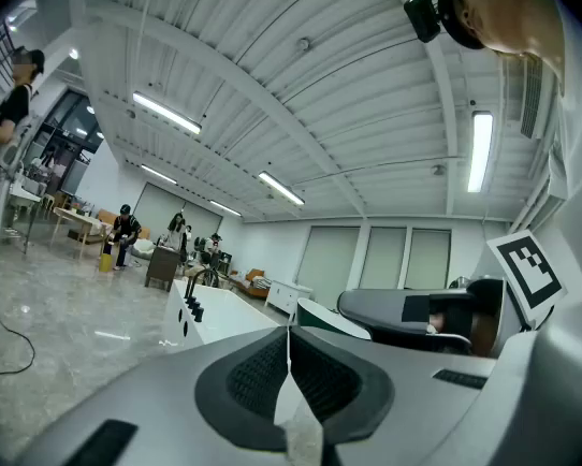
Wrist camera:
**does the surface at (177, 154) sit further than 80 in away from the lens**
Yep

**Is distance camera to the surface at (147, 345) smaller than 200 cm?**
Yep

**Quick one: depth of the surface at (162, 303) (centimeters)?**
190.7 cm

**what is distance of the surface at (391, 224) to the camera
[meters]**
3.211 m

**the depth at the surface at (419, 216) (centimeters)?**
271.4 cm

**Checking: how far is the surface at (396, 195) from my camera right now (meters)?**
2.750 m

